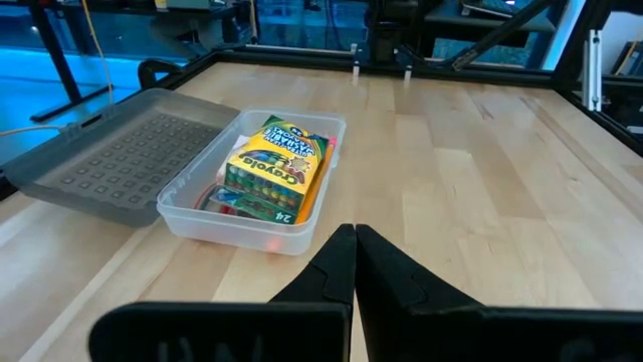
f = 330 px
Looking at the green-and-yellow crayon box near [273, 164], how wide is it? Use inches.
Approx. 2.9 in
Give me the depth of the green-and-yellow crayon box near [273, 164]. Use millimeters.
Approx. 290 mm
